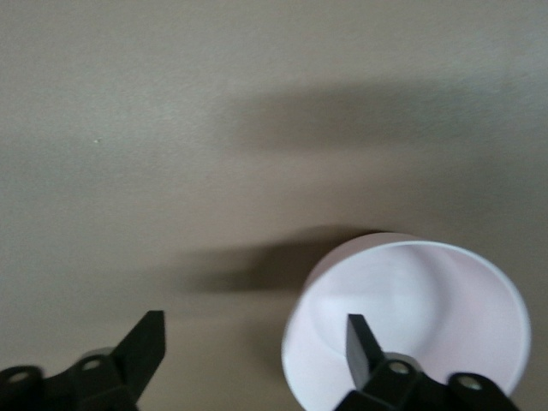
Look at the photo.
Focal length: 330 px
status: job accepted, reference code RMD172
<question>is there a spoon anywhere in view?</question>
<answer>no, no spoon here</answer>
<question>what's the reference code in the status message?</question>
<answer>the reference code is RMD172.</answer>
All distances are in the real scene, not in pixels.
<question>What's the straight distance from pixel (80, 312) over to pixel (81, 218)? A rough figure will do.</question>
<answer>62mm</answer>
<question>Compute the depth of pixel (80, 312) in camera coordinates. A rough figure will do.</question>
<answer>209mm</answer>
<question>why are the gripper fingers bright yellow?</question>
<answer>they're black, not yellow</answer>
<question>Estimate how far the pink bowl located at (427, 300) lies from pixel (324, 319) in the physical scene. A rough figure will do.</question>
<answer>62mm</answer>
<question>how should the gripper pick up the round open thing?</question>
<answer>pinch its rim gently with one finger inside and one outside, then lift slowly.</answer>
<question>Estimate the distance between the camera and the pink bowl located at (427, 300). A rough figure will do.</question>
<answer>197mm</answer>
